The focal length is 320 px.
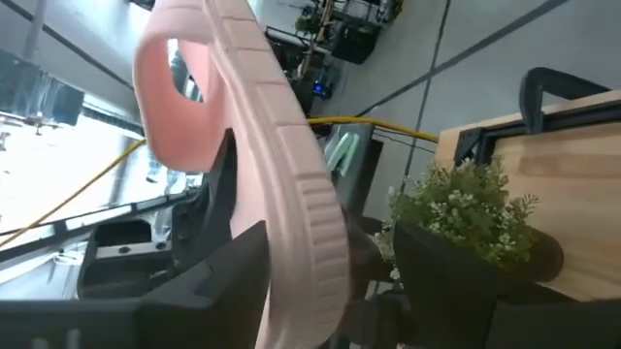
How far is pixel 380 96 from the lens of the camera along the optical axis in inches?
160.61

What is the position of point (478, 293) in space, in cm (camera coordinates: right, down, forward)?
(3.5, 2.4, 6.4)

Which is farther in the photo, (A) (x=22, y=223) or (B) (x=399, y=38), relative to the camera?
(B) (x=399, y=38)

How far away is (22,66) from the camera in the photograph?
2.006 meters

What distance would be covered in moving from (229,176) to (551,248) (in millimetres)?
417

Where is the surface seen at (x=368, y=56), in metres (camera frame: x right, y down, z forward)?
(1.004, -1.998, 5.218)

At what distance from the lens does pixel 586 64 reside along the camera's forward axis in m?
1.400

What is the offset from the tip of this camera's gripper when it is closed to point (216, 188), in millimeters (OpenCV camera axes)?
(-61, -12, 65)

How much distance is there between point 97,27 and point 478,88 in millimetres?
3889

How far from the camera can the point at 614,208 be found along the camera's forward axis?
0.347 metres

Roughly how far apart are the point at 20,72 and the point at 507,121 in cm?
269.3

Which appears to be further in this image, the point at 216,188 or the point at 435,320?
the point at 216,188

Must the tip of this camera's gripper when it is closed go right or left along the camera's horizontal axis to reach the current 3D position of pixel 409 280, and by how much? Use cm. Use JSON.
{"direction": "right", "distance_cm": 2.0}

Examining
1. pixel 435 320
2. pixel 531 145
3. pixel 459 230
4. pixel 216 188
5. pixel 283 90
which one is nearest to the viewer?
pixel 435 320

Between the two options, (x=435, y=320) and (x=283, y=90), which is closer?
(x=435, y=320)

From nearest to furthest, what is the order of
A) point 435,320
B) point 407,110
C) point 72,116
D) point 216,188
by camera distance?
point 435,320, point 216,188, point 72,116, point 407,110

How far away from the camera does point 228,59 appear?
125mm

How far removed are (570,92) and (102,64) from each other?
14.430 feet

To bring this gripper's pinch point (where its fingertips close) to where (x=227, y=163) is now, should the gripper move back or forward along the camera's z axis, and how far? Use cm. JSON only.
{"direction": "forward", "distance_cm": 6.3}

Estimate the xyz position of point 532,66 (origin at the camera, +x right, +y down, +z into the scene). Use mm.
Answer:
(1231, -607, 1710)

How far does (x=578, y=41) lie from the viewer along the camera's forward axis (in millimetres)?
1473

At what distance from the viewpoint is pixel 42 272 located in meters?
3.423

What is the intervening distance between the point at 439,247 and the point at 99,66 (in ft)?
14.660

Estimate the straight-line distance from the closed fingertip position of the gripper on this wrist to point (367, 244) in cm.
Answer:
14.5

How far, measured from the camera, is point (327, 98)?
21.543 ft

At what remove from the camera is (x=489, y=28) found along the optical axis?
2191 mm

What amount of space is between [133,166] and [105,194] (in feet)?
2.575
